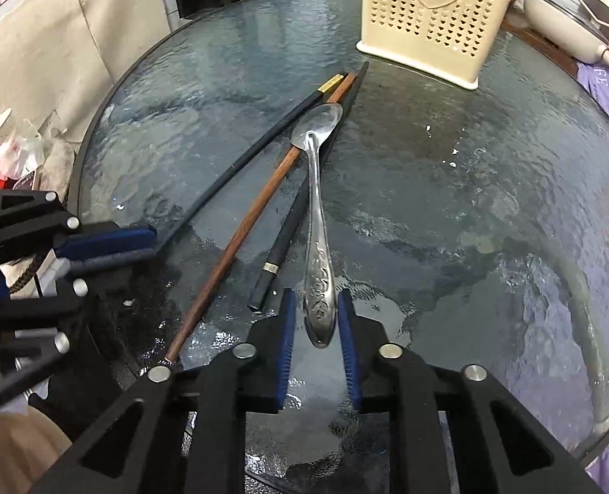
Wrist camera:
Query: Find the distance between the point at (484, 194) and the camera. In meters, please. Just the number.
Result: 0.159
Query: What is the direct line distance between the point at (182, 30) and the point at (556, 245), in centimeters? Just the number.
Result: 51.7
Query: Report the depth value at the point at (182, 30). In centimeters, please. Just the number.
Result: 30.3
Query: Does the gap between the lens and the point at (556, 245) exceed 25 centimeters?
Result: No.
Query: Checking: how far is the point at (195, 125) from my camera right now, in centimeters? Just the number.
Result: 19.5
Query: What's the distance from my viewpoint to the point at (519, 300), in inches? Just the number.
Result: 5.0
